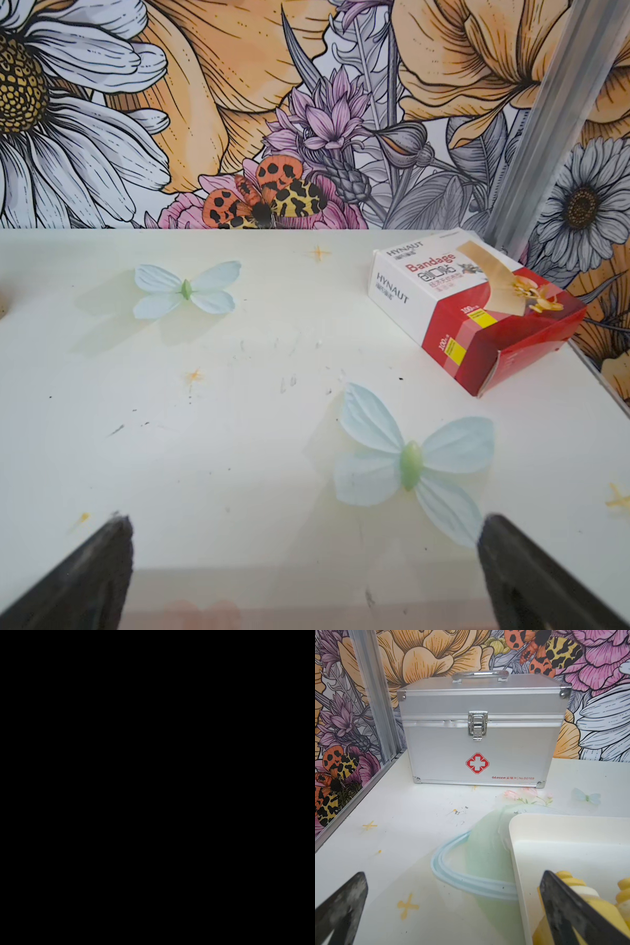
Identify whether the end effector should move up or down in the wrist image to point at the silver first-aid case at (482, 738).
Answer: up
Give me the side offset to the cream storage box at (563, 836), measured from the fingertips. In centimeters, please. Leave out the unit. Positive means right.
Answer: 14.5
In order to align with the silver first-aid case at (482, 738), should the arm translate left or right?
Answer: right
